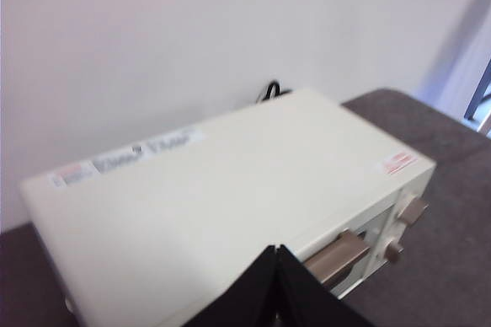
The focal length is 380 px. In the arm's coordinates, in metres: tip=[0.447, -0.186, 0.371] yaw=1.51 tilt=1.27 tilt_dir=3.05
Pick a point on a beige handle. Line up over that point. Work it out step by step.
Beige handle: at (336, 261)
Where the gripper would land: below the image
Gap right in the image ≈ 0.062 m
Gap up in the image ≈ 0.136 m
Image right, in the arm's axes = (cos(yaw), sin(yaw)) = (cos(1.51), sin(1.51)) = (0.061, 0.998)
Image up, in the arm's axes = (-sin(yaw), cos(yaw)) = (-0.998, 0.061)
Move = gap right * image right + gap up * image up = 0.062 * (0.061, 0.998) + 0.136 * (-0.998, 0.061) = (-0.132, 0.070) m
Target = tip + move = (0.447, -0.186) + (-0.132, 0.070) = (0.315, -0.116) m
Distance to move = sqrt((-0.132)^2 + 0.070^2) = 0.149 m
Lined up already (within 0.02 m)? 0.149 >= 0.02, so no
